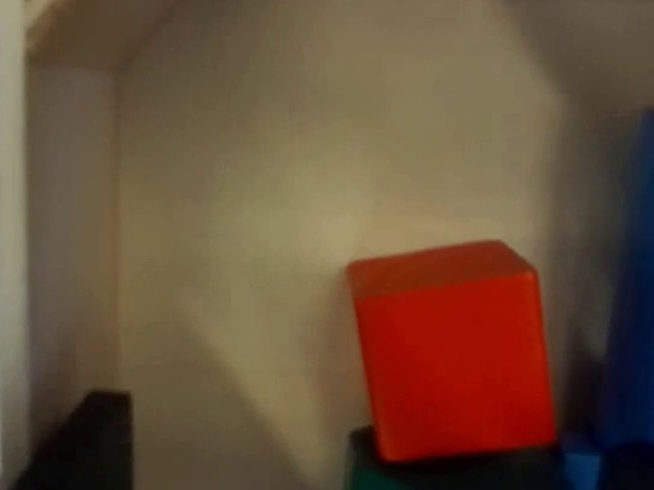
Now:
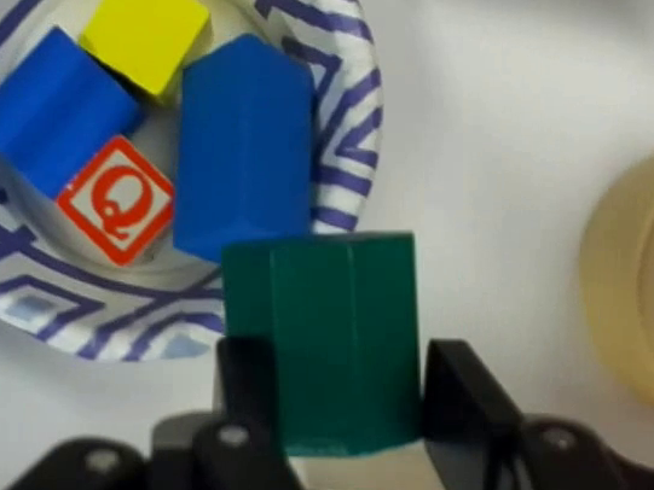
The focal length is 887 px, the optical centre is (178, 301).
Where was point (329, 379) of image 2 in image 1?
moved
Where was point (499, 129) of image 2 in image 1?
out of view
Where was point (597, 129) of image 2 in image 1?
out of view
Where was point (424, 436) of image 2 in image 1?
on the gripper
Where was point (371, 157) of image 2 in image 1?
out of view
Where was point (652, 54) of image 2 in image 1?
out of view
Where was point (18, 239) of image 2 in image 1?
out of view
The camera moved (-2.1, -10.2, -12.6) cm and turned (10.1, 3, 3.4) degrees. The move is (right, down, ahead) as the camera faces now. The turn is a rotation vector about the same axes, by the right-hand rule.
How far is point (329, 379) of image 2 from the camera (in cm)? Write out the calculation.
Match in image 1: it moved, so can't triangulate
Estimated depth ≈ 16.8 cm
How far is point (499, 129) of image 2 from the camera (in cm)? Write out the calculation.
Match in image 1: out of view, so can't triangulate
Estimated depth ≈ 29.8 cm
